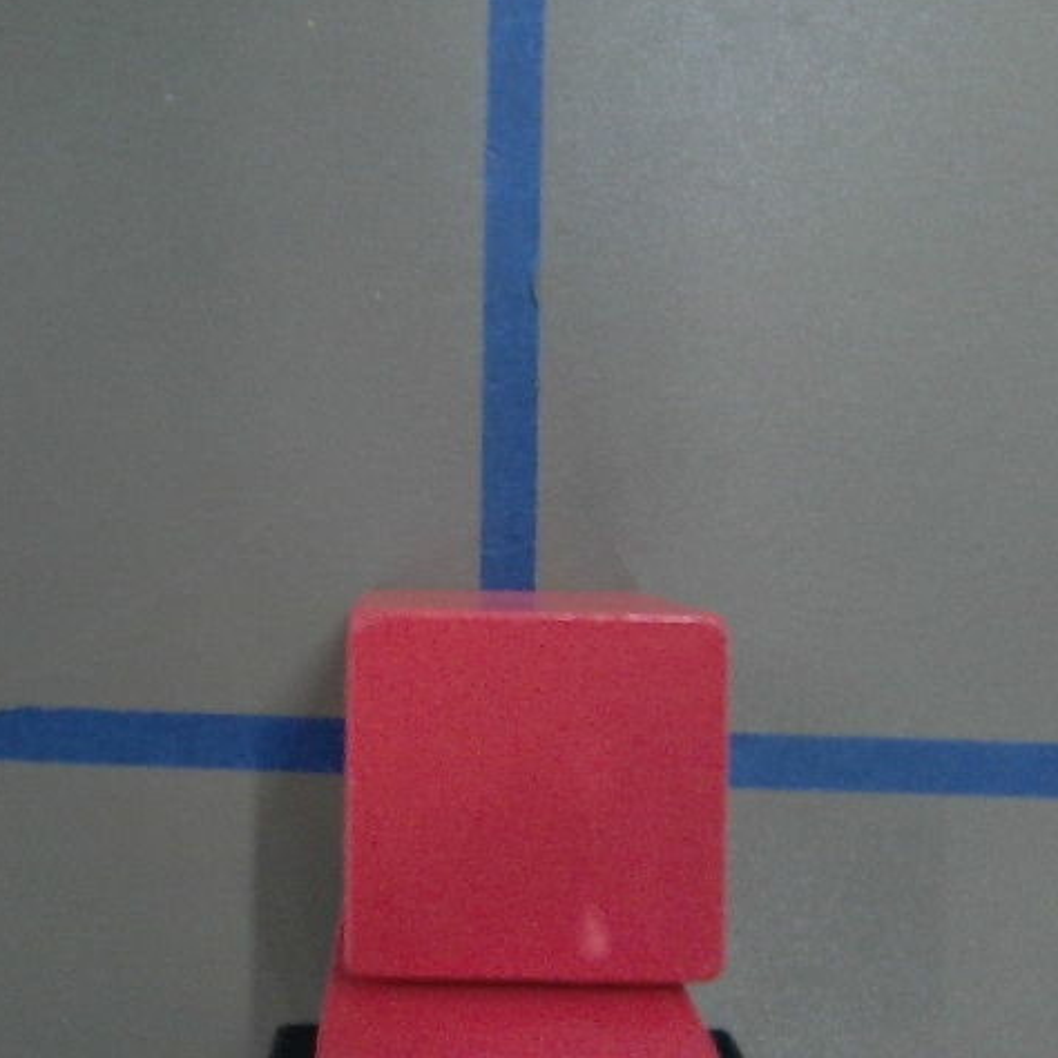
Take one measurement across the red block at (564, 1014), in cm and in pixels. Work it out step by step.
True span ≈ 5.1 cm
Opposite edges: (324, 1014), (697, 1014)
Span in the image = 697 − 324 = 373 px
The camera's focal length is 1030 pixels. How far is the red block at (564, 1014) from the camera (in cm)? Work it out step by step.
Distance from the camera = focal length × true span ÷ span in the image = 1030 × 5.1 ÷ 373 = 14.1 cm
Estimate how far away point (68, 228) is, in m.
0.187
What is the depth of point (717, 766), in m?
0.139
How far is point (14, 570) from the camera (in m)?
0.187
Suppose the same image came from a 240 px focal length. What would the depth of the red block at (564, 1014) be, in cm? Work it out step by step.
Distance from the camera = focal length × true span ÷ span in the image = 240 × 5.1 ÷ 373 = 3.3 cm
